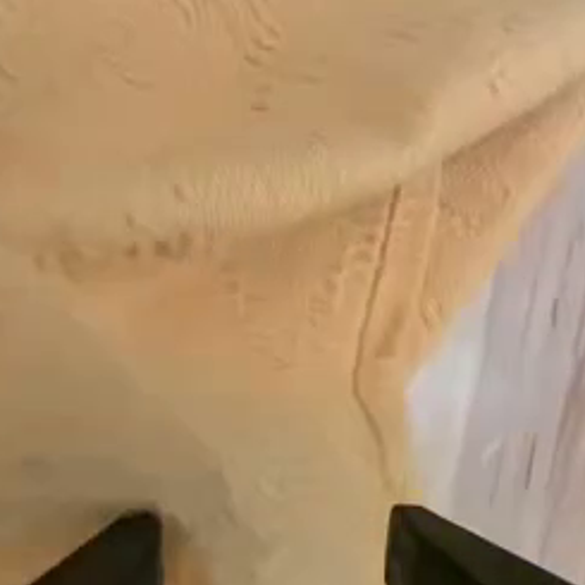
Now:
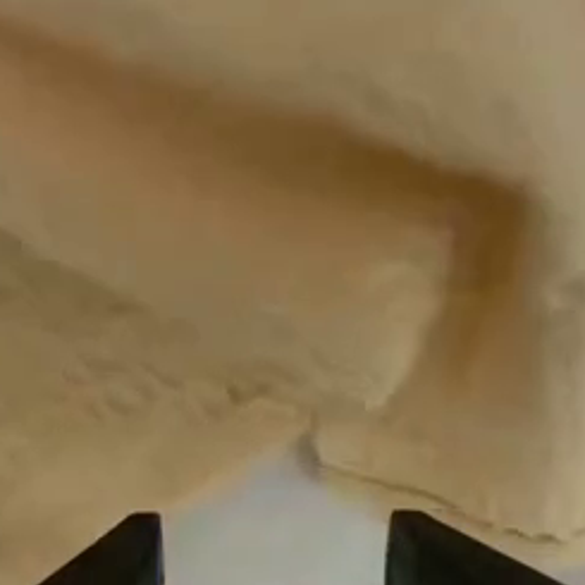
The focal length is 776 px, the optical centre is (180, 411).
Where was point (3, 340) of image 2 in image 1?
out of view
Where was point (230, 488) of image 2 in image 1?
out of view
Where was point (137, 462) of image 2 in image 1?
out of view
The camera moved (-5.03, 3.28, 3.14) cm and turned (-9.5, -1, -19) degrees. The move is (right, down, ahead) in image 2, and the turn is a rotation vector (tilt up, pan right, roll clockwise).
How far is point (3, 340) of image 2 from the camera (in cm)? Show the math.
In image 1: out of view, so can't triangulate
Estimated depth: about 15.2 cm
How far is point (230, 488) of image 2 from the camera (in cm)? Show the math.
In image 1: out of view, so can't triangulate
Estimated depth: about 18.3 cm
